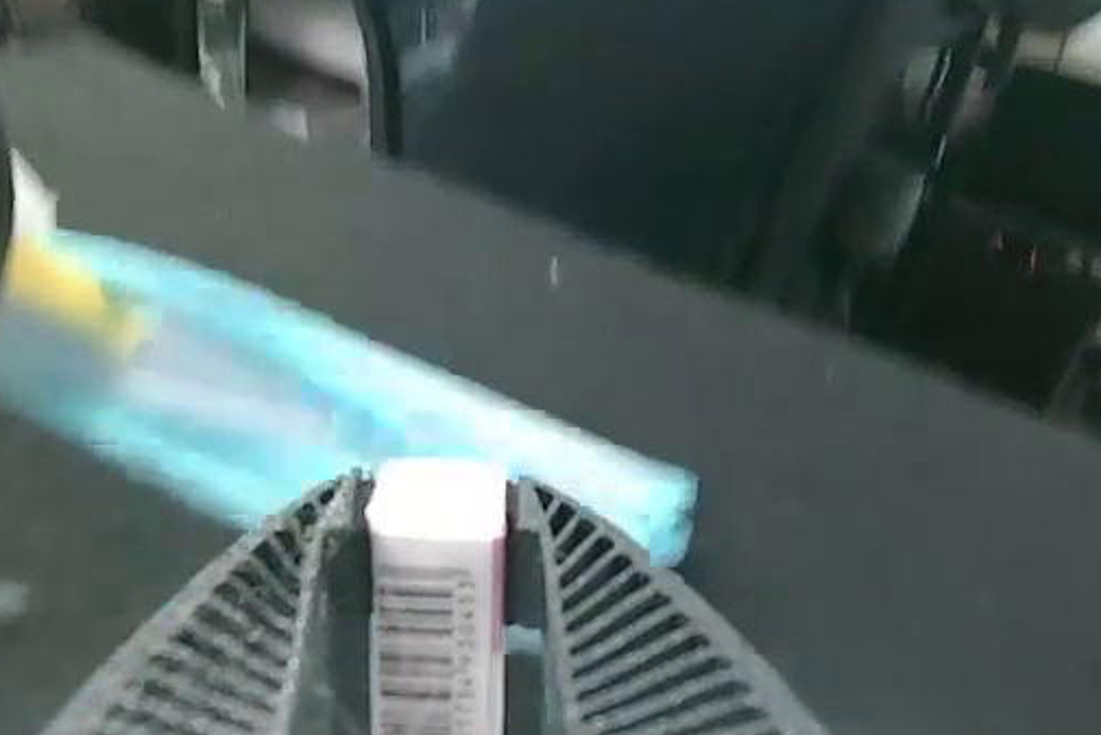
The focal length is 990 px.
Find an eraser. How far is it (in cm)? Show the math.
Pixel: (432, 629)
Edge pixels: (371, 661), (504, 661)
Size in pixels = 504 - 371 = 133 px
True size ≈ 1.7 cm
Distance from the camera = focal length * true size / size in pixels = 990 * 1.7 / 133 = 12.7 cm
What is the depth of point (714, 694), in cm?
9.0
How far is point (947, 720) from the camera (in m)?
0.281
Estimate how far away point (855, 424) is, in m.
0.393
